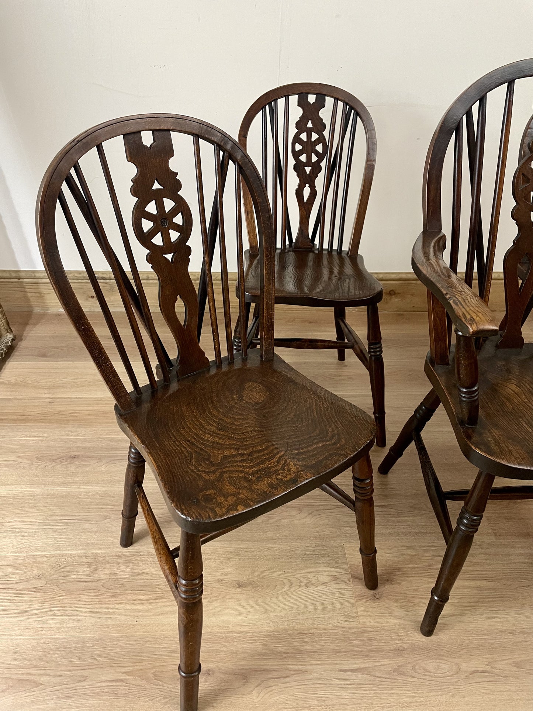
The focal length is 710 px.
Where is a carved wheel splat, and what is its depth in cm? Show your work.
Position in the image: (166, 240)
Opposite edges: (138, 133), (192, 372)
Apparent span = sqrt((192 - 138)**2 + (372 - 133)**2) = 245 px
Real span ~ 41.8 cm
Depth = focal length * real span / apparent span = 710 * 41.8 / 245 = 121.1 cm
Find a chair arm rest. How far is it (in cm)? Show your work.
Position in the image: (450, 287)
Opposite edges: (416, 240), (485, 335)
Apparent span = sqrt((485 - 416)**2 + (335 - 240)**2) = 117 px
Real span ~ 18.4 cm
Depth = focal length * real span / apparent span = 710 * 18.4 / 117 = 111.7 cm
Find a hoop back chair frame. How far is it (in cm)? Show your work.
Position in the image: (319, 236)
Opposite edges: (297, 85), (379, 444)
Apparent span = sqrt((379 - 297)**2 + (444 - 85)**2) = 368 px
Real span ~ 90.8 cm
Depth = focal length * real span / apparent span = 710 * 90.8 / 368 = 175.2 cm
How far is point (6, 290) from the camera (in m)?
2.35
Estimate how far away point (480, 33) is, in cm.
191.9
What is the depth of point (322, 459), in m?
1.11
